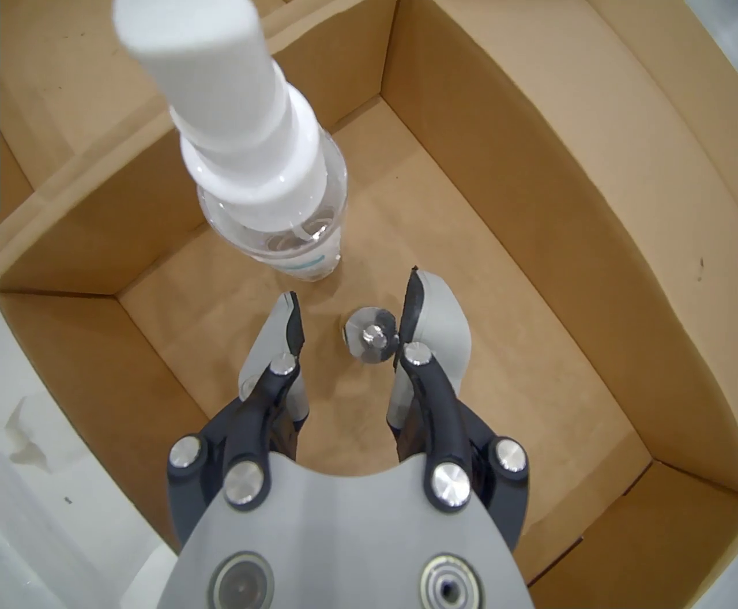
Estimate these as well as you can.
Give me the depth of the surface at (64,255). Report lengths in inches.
4.3 inches
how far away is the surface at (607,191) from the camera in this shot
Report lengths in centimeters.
10.7 centimeters
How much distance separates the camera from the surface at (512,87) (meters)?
0.106 meters
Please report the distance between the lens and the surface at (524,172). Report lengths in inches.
5.0 inches
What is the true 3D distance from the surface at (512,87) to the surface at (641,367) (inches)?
6.3 inches
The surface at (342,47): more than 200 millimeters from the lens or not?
No
